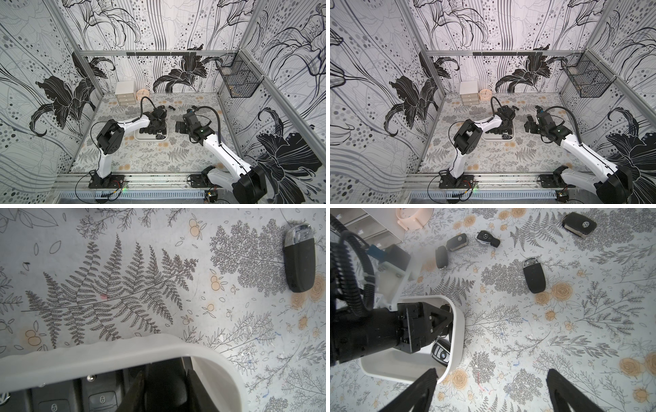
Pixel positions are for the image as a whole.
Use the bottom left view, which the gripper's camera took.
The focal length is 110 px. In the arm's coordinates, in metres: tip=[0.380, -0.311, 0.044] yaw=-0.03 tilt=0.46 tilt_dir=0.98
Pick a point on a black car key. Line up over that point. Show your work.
Black car key: pixel (165, 388)
Where the gripper would land: (164, 375)
Error right in the picture ≈ -0.005 m
Error up in the picture ≈ 0.007 m (as if seen from straight overhead; perspective puts the point's pixel below the landing spot)
Picture right, in the arm's axes = (cos(yaw), sin(yaw)) = (cos(-0.03), sin(-0.03)) = (1.000, -0.030)
Picture up, in the arm's axes = (-sin(yaw), cos(yaw)) = (0.030, 1.000)
Move = error right · picture right + error up · picture up = -0.005 · (1.000, -0.030) + 0.007 · (0.030, 1.000) = (-0.005, 0.007) m
Target = tip + move = (0.380, -0.311) + (-0.005, 0.007) = (0.375, -0.304) m
Length of the move = √((-0.005)² + 0.007²) = 0.009 m
Lined up already (within 0.02 m)? 0.009 < 0.02, so yes
